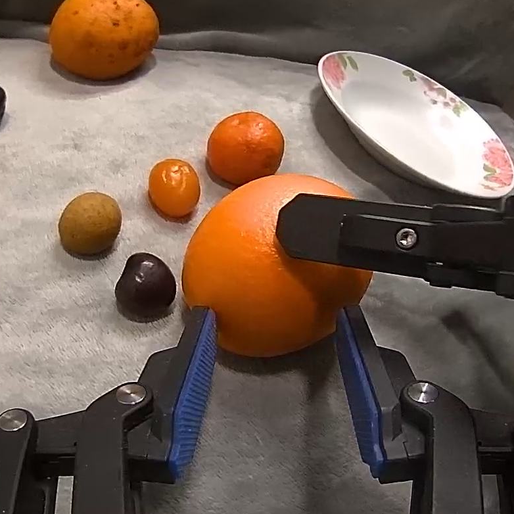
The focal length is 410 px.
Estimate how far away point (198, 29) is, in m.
0.312
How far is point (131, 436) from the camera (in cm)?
6.8
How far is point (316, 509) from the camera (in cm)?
11.2
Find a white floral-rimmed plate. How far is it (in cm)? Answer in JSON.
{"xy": [411, 124], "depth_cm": 32.9}
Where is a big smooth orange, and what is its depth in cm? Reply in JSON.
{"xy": [272, 302], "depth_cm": 12.1}
